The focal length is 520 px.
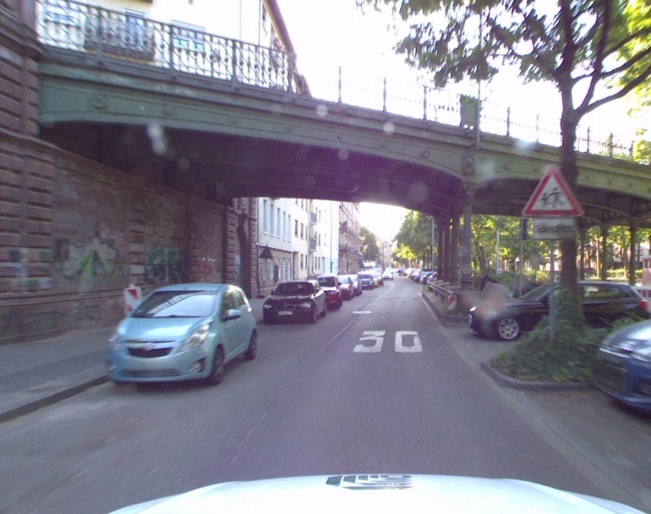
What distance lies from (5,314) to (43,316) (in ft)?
3.37

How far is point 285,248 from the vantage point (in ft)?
127

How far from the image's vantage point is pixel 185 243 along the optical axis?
19.9 m

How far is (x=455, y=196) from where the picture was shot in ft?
71.4

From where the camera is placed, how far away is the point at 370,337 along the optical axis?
530 inches

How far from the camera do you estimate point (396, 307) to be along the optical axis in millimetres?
23523

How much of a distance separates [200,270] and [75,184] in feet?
27.2

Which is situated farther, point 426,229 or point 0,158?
point 426,229

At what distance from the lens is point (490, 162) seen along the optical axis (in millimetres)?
18481

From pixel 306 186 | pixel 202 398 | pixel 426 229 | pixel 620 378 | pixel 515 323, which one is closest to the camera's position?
pixel 620 378

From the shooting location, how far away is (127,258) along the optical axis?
51.5 feet

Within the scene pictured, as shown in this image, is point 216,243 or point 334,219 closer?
point 216,243

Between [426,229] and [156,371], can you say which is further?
[426,229]

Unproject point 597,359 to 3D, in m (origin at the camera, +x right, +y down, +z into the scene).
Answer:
(3.33, 1.24, 6.09)

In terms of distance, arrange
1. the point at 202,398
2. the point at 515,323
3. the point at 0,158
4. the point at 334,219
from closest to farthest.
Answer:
the point at 202,398
the point at 0,158
the point at 515,323
the point at 334,219

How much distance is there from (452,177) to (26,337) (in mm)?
13053

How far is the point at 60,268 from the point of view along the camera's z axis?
12.9m

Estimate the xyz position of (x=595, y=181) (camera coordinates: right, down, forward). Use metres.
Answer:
(11.49, -3.16, 21.36)

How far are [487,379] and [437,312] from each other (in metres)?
10.8

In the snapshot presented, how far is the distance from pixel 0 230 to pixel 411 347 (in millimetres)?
8783

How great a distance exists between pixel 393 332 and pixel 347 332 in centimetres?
128

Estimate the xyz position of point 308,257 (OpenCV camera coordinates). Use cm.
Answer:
(-150, 6, 5120)

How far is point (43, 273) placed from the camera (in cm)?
1195
